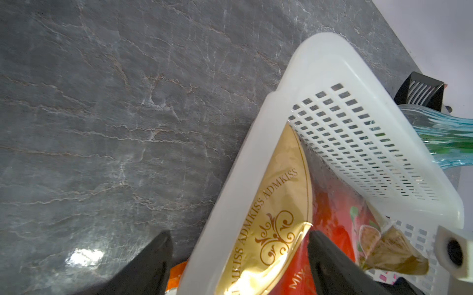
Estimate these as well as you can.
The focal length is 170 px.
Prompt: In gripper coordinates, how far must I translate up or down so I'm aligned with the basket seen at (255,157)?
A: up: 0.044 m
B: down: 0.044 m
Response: A: up: 0.044 m

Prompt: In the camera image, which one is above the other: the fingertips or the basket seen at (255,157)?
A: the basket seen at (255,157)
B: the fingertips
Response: A: the basket seen at (255,157)

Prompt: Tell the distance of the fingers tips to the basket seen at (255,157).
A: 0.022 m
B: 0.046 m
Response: B: 0.046 m

